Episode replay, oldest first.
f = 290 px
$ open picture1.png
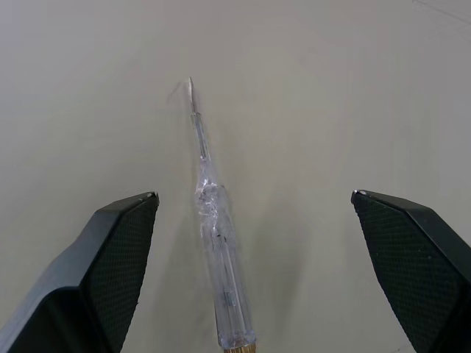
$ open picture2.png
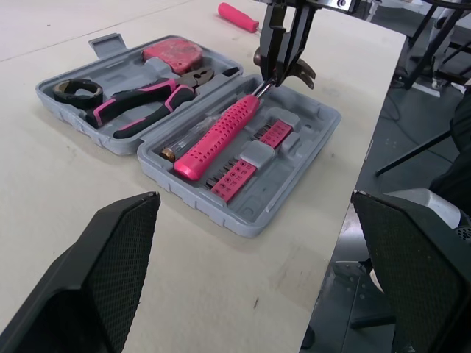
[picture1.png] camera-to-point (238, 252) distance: 131 mm
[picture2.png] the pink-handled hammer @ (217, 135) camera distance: 242 mm
